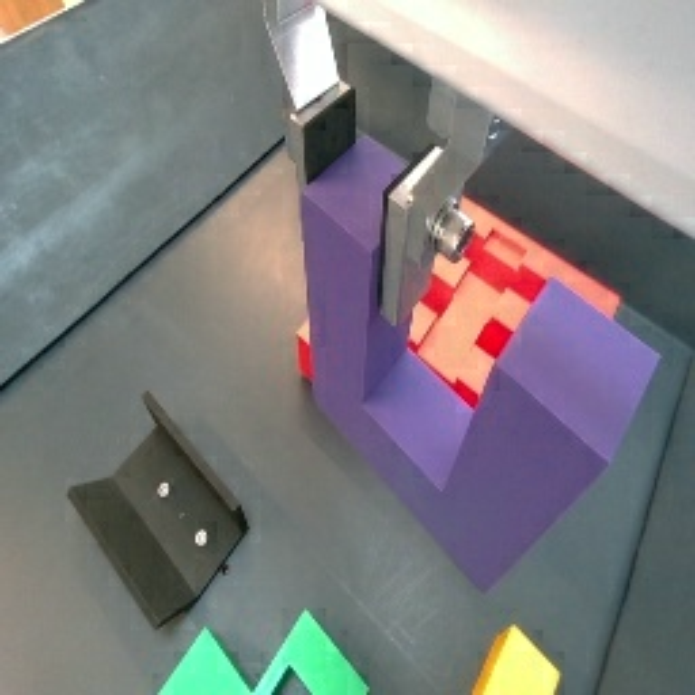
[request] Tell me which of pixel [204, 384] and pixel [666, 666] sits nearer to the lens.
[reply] Pixel [666, 666]
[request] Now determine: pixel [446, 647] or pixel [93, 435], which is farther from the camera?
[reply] Pixel [93, 435]
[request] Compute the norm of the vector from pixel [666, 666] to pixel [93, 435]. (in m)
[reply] Roughly 0.492 m
